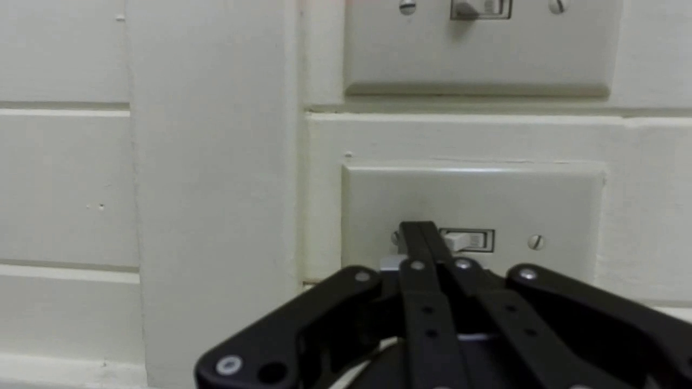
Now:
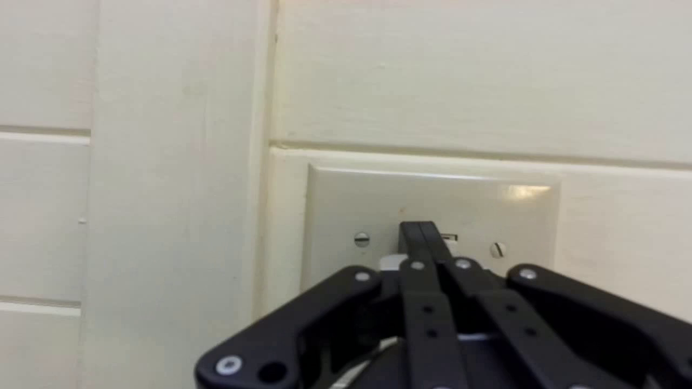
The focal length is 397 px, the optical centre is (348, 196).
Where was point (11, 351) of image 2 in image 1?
[70, 154]
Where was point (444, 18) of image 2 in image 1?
out of view
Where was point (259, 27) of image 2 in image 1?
out of view
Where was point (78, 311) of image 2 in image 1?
[126, 111]
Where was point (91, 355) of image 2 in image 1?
[143, 139]
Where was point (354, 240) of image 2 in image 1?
[399, 8]
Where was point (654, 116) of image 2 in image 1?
out of view
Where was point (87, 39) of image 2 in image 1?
out of view
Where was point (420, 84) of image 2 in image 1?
out of view
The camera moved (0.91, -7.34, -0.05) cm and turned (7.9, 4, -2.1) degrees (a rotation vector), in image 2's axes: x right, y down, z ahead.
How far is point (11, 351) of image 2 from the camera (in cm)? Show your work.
Match in image 1: (70, 154)
Lens distortion: small
With the camera's turn undone = (70, 154) rotated by (-7.9, -4, 2.1) degrees = (30, 197)
Parallax in y = 197 - 351 = -154 px
Pixels from centre = 197 - 196 = 1 px
Depth = (focal length · move down - pixels from centre · move ahead) / parallax = (397 · (-7.34) - 1 · (-0.05)) / (-154) = (-2913.98 - (-0.05)) / (-154) = -2913.93 / (-154) = 18.9 cm
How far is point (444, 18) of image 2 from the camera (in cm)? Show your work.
Match in image 1: out of view, so can't triangulate
Depth by eye ≈ 17.5 cm
